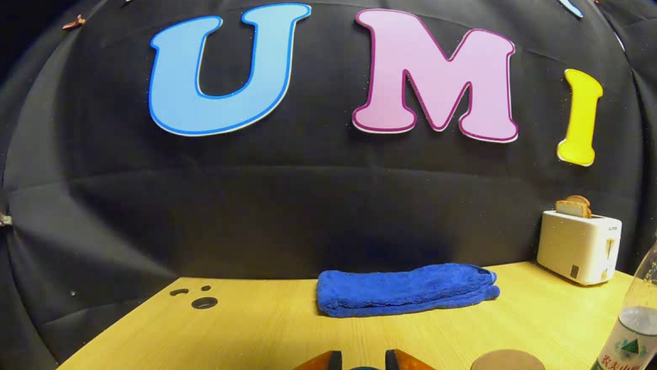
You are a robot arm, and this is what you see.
> Locate the white toaster and estimate the distance from the camera (centimetres).
(579,245), 35.4 centimeters
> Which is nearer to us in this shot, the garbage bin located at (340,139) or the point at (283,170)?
This photo doesn't show any garbage bin.
> Assess if the wooden table located at (222,342) is at a larger distance from the camera than the point at (397,263). (yes/no)
no
